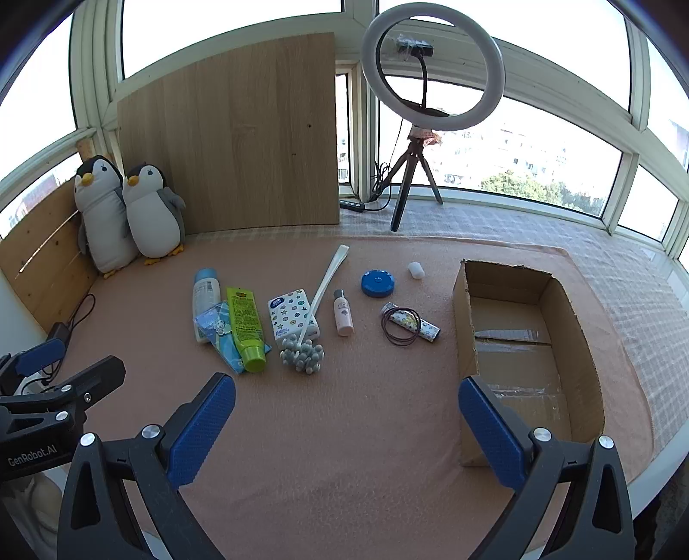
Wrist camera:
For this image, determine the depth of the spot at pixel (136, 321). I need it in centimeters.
36.5

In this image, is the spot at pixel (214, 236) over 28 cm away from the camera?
Yes.

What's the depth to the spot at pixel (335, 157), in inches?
18.0

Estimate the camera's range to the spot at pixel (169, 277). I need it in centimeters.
44.6

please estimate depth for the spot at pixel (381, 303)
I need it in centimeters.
38.0

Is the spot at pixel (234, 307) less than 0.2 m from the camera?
No.

